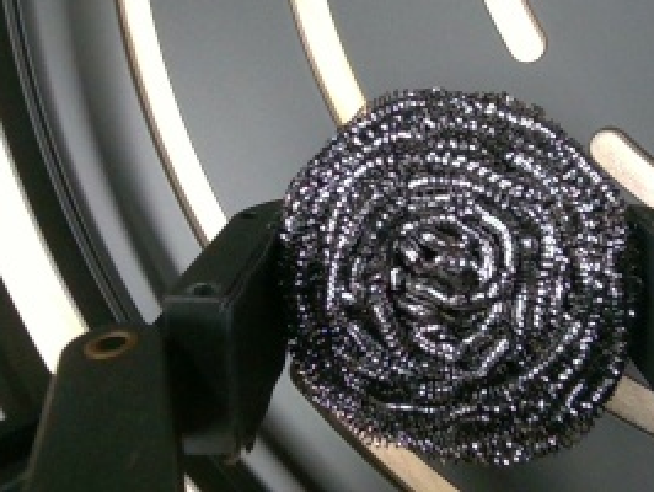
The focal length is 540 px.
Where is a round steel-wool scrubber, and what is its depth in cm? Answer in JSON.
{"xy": [460, 279], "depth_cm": 7.4}
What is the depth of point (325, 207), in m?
0.078
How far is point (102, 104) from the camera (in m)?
0.124
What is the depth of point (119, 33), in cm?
12.4
